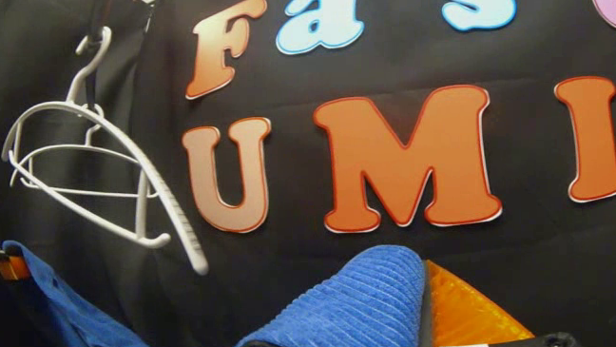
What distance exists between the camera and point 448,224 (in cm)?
51.3

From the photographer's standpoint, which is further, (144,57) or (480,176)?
(144,57)

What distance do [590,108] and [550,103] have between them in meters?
0.093

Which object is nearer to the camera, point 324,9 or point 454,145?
point 454,145

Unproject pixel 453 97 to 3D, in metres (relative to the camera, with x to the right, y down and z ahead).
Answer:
(0.267, -0.159, 0.503)

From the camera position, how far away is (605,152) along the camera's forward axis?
374 millimetres

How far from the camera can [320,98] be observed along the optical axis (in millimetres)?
623

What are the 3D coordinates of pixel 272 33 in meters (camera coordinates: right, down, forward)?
(-0.110, -0.384, 0.695)

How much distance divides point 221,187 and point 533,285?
2.368 feet

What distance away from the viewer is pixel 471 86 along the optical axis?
1.604 feet

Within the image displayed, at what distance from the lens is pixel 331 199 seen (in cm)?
61.4

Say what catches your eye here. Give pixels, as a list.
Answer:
- white hangers (96, 172)
- blue garment (352, 317)

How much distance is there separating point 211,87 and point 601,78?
92.5cm

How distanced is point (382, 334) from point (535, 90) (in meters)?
0.584

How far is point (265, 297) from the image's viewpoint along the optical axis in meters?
0.703

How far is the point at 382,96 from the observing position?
565 millimetres

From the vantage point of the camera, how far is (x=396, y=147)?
552 mm

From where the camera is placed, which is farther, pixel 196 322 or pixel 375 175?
pixel 196 322
